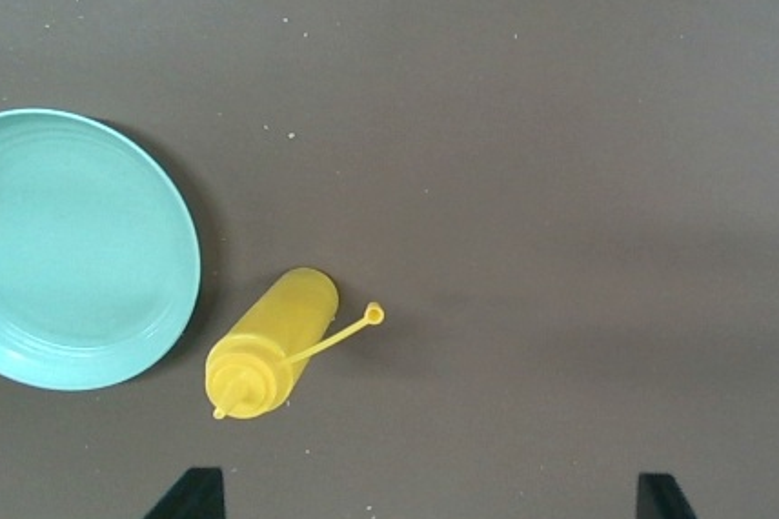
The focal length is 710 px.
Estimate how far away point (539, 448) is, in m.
0.54
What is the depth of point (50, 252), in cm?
49.7
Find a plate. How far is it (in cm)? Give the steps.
Location: (51, 246)
Edges: (51, 111), (51, 388)
Size in the image = 388 - 111 = 277 px
Real size ≈ 19.7 cm
Distance = focal length × real size / size in the image = 710 × 19.7 / 277 = 50.5 cm
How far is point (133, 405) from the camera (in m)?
0.53
